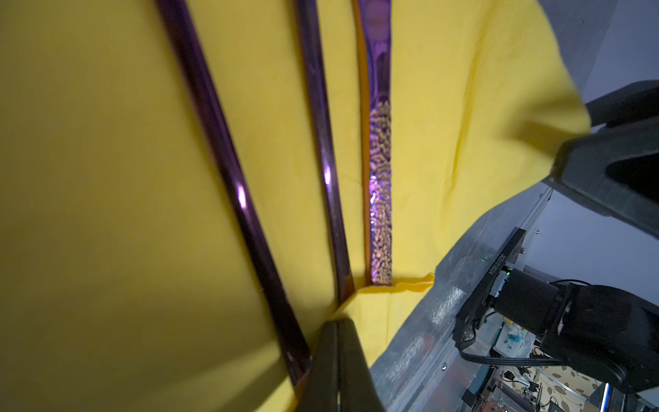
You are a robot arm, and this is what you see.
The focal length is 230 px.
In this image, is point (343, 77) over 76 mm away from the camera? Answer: No.
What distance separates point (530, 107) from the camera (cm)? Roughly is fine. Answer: Somewhere near 10 cm.
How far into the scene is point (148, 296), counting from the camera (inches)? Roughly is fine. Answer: Roughly 2 in from the viewpoint.
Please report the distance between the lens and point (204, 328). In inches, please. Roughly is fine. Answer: 2 in, roughly.
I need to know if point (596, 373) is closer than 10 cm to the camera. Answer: No.
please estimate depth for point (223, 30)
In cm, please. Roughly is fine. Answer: That's 4 cm.
